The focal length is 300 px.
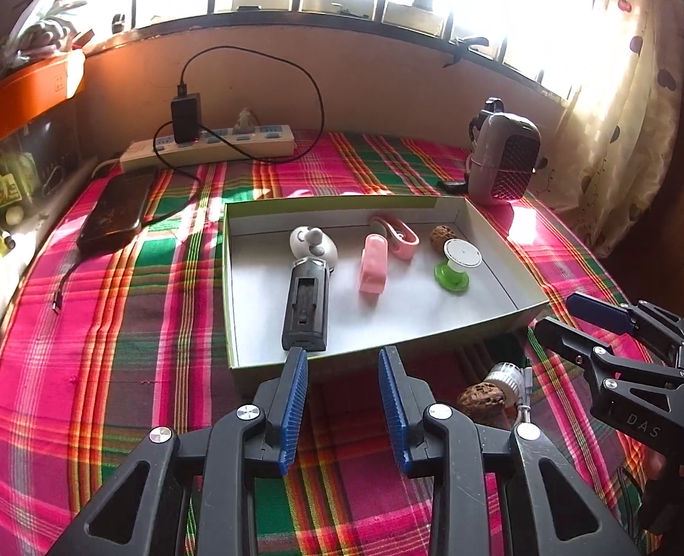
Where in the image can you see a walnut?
(481, 398)

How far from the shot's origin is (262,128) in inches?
15.50

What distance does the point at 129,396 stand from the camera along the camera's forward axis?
0.138 m

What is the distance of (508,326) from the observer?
0.202 m

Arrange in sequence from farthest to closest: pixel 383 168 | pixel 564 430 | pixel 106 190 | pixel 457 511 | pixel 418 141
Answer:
pixel 418 141
pixel 383 168
pixel 106 190
pixel 564 430
pixel 457 511

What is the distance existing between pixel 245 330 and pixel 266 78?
422 millimetres

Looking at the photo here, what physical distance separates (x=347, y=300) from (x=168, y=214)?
0.665 feet

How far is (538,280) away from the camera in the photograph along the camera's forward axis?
0.902 feet

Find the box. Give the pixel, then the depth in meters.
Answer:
(505, 247), 0.245 meters

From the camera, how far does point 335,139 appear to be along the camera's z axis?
0.459 metres

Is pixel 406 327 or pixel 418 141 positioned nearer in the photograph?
pixel 406 327

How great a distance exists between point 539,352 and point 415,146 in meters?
0.424

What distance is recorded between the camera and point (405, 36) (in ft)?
1.231

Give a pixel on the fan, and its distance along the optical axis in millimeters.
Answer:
[311, 271], 201 millimeters

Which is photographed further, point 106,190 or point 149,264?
point 106,190

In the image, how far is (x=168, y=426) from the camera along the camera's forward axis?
0.436 ft

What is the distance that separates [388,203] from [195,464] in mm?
255

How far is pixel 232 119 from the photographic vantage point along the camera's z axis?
426 mm

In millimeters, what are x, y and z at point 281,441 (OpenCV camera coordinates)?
(-16, 44, 70)

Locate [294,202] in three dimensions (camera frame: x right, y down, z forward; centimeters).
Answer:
(-4.0, -6.4, 24.0)
